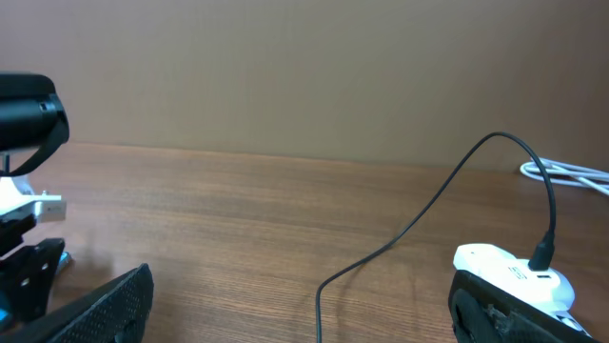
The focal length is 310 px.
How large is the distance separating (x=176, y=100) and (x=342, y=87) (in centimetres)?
33.9

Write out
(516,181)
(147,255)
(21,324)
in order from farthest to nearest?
1. (516,181)
2. (147,255)
3. (21,324)

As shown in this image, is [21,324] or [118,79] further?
[118,79]

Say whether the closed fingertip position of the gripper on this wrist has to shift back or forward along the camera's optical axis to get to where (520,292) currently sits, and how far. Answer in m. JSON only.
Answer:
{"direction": "forward", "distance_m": 0.158}

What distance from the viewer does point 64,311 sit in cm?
6.5

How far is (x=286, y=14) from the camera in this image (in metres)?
0.529

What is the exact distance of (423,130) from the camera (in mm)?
577

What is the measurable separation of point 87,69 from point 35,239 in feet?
1.306

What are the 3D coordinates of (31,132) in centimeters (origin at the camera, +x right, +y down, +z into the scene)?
(-22.4, -3.1, 25.3)

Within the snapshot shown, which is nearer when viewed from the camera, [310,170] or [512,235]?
[512,235]

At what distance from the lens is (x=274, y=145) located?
0.641m

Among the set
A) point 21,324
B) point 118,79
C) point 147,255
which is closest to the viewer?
point 21,324

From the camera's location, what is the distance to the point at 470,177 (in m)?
0.553

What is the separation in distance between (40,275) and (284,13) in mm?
489

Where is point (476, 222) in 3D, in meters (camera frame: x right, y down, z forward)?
(0.245, 0.072, 0.430)

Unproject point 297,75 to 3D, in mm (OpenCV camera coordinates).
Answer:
(-8, -176, 572)

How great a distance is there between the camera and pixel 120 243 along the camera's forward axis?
0.389 meters

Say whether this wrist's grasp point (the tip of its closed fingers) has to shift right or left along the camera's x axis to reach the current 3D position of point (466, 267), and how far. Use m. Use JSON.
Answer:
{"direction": "right", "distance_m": 0.176}

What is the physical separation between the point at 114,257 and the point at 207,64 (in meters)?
0.383

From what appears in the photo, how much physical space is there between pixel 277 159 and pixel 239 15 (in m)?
0.271

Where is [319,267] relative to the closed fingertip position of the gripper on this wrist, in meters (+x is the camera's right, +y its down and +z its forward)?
(0.020, 0.075, 0.258)

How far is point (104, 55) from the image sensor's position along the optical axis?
2.022 ft

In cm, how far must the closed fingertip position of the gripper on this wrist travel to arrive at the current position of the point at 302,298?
23.9

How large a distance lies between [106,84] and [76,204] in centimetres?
29.7

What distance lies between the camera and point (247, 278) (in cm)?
33.8

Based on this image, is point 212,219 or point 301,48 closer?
point 212,219

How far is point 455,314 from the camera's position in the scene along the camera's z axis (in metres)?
0.092
